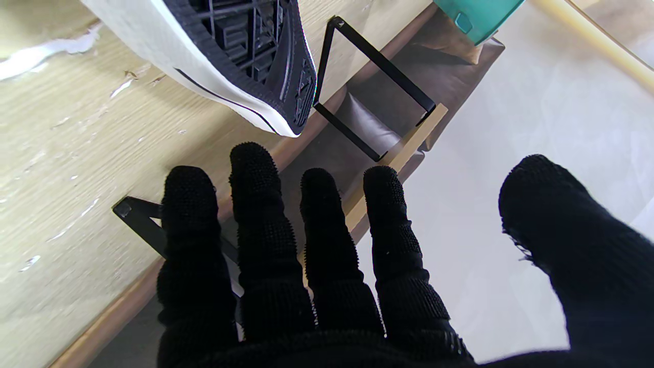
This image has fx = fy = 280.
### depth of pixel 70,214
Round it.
Roughly 0.19m from the viewpoint.

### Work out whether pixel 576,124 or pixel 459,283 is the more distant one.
Looks like pixel 576,124.

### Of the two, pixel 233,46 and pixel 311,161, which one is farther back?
Pixel 311,161 sits farther back.

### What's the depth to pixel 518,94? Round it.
0.63m or so.

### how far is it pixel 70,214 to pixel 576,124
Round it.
I'd say 0.86m.

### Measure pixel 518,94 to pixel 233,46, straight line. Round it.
Estimated: 0.72m.

